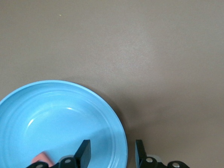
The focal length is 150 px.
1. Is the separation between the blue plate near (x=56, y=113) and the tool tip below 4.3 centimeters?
No.
